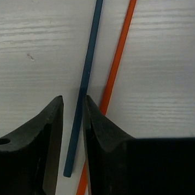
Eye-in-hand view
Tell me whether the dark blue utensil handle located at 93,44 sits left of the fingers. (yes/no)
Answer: No
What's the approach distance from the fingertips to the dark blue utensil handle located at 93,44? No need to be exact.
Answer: Roughly 0.04 m ahead of the tips.
